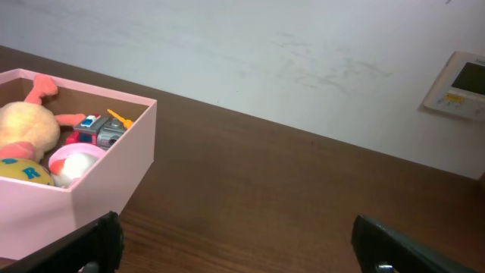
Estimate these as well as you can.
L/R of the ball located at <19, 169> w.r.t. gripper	Left
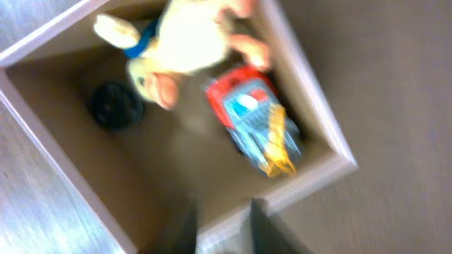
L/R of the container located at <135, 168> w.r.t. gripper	Left
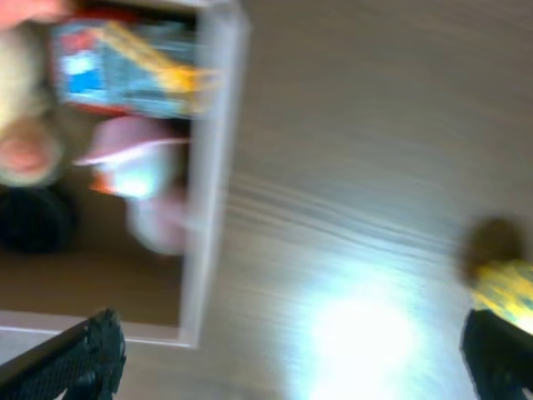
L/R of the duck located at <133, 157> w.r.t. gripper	Left
